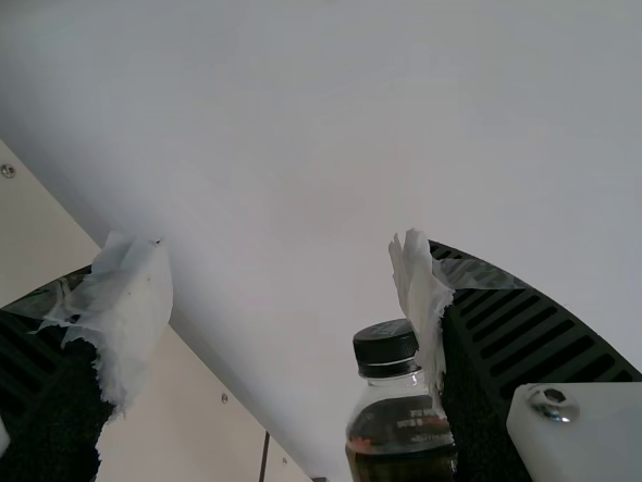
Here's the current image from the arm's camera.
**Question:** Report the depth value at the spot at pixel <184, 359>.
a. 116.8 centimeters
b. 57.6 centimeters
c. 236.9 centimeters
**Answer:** b.

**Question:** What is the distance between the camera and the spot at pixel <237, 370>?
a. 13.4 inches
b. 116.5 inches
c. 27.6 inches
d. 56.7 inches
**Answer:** c.

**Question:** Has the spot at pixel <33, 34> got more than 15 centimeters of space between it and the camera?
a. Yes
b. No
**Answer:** a.

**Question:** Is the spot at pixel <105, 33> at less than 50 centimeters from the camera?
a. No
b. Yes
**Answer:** b.

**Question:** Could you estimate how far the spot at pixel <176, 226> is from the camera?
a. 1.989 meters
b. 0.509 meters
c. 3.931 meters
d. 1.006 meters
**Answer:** b.

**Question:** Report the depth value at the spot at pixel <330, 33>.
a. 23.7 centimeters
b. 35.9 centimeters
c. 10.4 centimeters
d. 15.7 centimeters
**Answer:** b.

